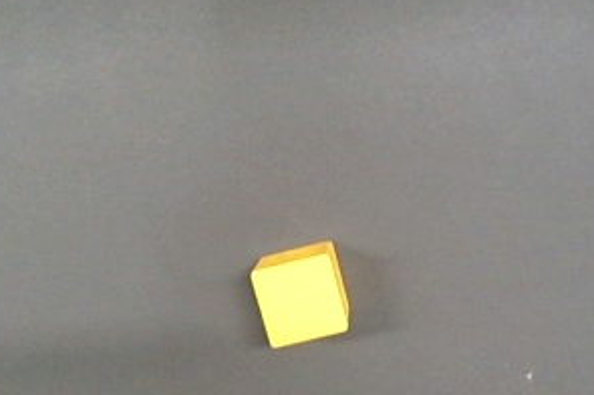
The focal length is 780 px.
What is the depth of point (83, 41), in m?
0.493
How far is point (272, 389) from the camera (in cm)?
54.3
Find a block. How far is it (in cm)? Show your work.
Location: (301, 297)
Opposite edges: (290, 251), (312, 339)
Apparent size = √((312 - 290)² + (339 - 251)²) = 91 px
True size ≈ 5.6 cm
Depth = focal length · true size / apparent size = 780 · 5.6 / 91 = 48.0 cm
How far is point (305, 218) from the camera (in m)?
0.515
